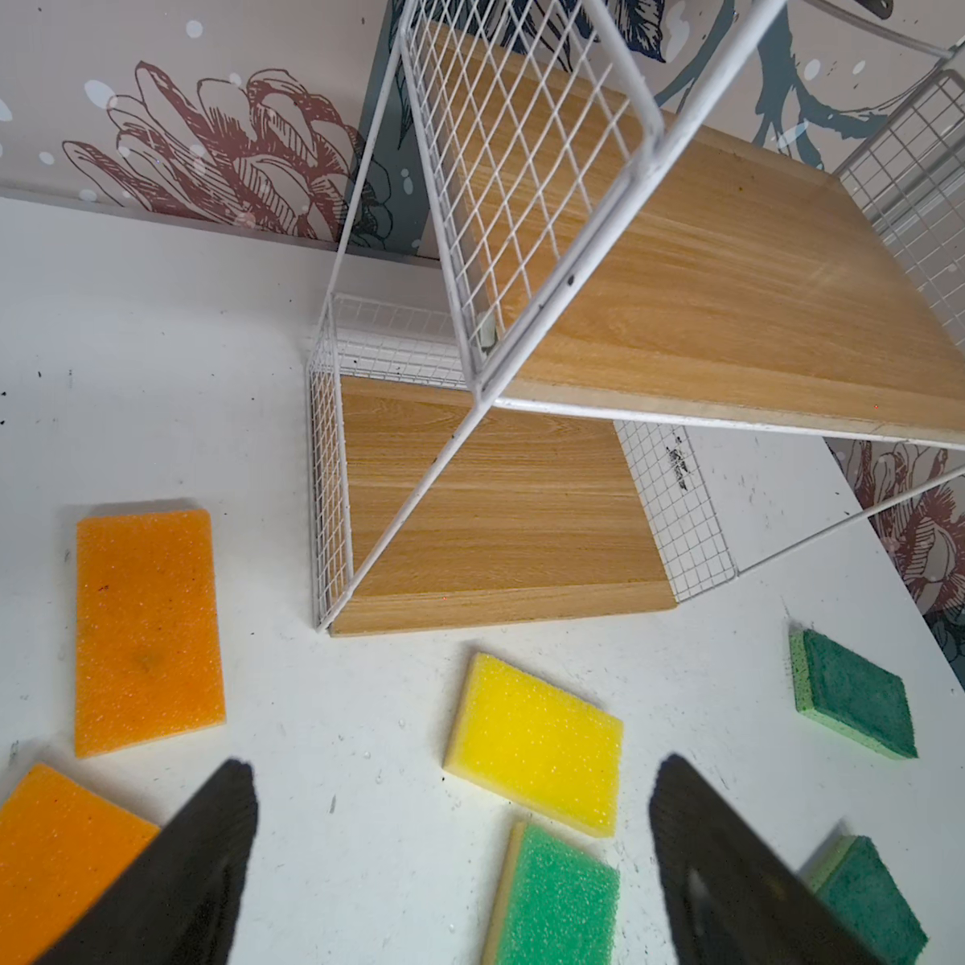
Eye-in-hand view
Prompt: closer one? the green sponge at pixel (852, 698) / the orange foam sponge at pixel (150, 661)
Response: orange foam sponge

Prompt: please estimate depth for the yellow foam sponge at pixel (536, 745)
Answer in inches. Leave out the unit.
Response: 13.7

Prompt: Work out how long the yellow foam sponge at pixel (536, 745) is. Answer in inches. Leave out the unit.
Response: 4.7

